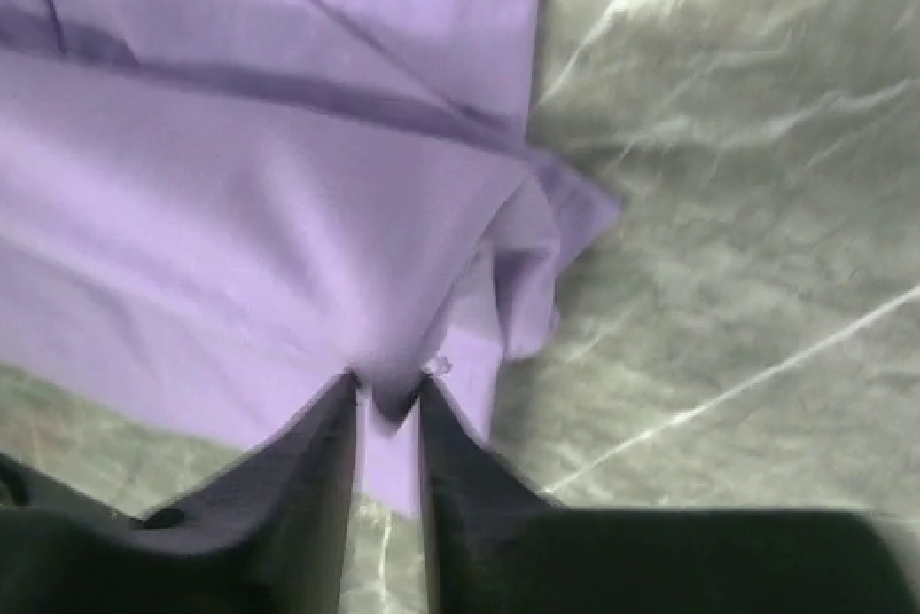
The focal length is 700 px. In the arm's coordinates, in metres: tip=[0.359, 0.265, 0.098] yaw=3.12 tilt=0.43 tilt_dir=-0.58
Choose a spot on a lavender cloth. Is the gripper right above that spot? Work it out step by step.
Lavender cloth: pixel (190, 133)
Spot straight below the gripper: (400, 367)
Offset right in the picture ≈ -0.079 m
Offset up in the picture ≈ 0.026 m
Picture right, in the arm's axes = (cos(yaw), sin(yaw)) = (cos(3.12), sin(3.12)) = (-1.000, 0.022)
Picture up, in the arm's axes = (-sin(yaw), cos(yaw)) = (-0.022, -1.000)
Move = offset right * picture right + offset up * picture up = -0.079 * (-1.000, 0.022) + 0.026 * (-0.022, -1.000) = (0.078, -0.028) m
New position = tip + move = (0.359, 0.265) + (0.078, -0.028) = (0.437, 0.237) m
Length of the move = sqrt(0.078^2 + (-0.028)^2) = 0.083 m
Lined up (within 0.02 m)? 0.083 >= 0.02, so no
